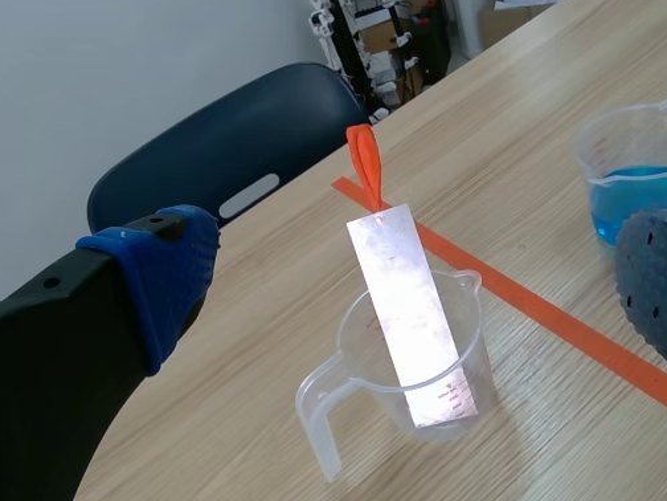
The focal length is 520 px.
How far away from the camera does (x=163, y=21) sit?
136.5 centimetres

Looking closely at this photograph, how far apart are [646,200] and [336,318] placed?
0.266 m

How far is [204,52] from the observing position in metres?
1.484

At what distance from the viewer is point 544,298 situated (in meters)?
0.397

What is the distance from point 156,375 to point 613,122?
0.461 m

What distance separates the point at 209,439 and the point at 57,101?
3.219ft

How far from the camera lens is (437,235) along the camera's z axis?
0.499m

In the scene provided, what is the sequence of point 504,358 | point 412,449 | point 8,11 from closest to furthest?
point 412,449, point 504,358, point 8,11

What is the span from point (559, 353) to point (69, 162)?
1.124 metres

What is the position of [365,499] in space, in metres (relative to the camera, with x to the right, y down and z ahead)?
(0.021, 0.161, 0.340)

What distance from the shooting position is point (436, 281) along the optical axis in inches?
13.49

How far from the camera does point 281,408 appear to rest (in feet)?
1.380

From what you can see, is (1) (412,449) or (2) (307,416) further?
(1) (412,449)

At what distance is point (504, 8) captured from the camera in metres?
2.118

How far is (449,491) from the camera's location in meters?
0.322

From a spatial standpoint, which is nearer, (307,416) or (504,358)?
(307,416)

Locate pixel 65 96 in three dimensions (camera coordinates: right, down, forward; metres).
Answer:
(-0.578, -0.334, 1.148)

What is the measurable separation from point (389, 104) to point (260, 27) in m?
0.761

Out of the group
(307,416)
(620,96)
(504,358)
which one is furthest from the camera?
(620,96)

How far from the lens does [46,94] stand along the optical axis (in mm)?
1116

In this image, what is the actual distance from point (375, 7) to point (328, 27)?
59.9cm

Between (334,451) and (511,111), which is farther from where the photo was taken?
(511,111)

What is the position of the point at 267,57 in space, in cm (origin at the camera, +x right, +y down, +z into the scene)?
(-21.5, -63.9, 172.3)
